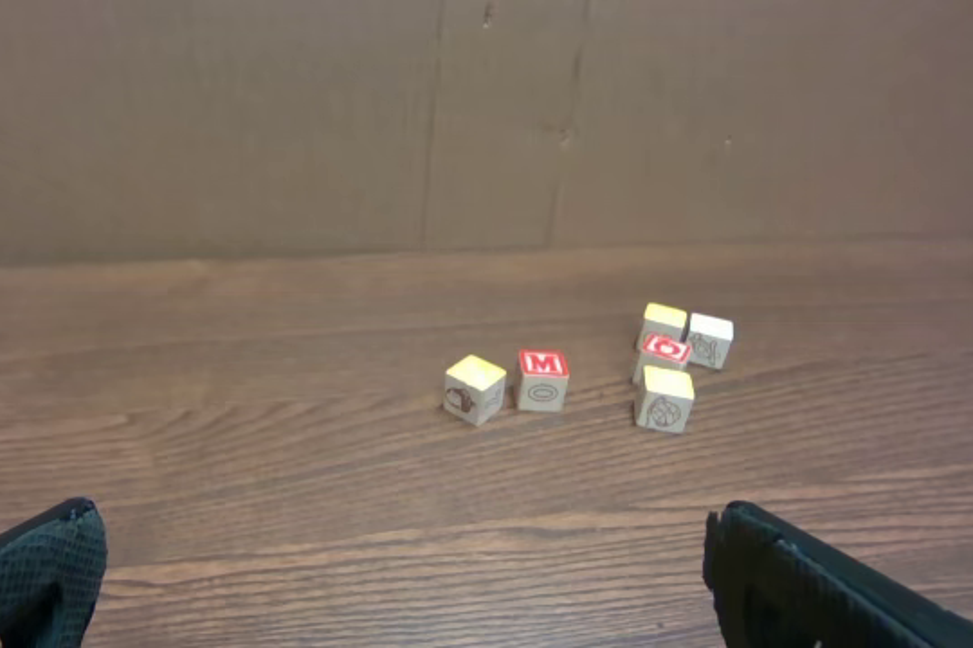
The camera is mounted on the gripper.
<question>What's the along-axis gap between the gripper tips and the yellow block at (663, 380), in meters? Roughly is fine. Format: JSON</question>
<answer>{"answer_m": 0.26}</answer>
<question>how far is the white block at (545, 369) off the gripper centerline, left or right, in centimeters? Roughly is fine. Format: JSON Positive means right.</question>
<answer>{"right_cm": 10}</answer>
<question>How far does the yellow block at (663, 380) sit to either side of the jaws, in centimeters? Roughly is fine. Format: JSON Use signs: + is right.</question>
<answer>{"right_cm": 17}</answer>
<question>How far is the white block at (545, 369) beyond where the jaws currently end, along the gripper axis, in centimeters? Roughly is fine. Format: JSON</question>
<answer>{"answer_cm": 27}</answer>
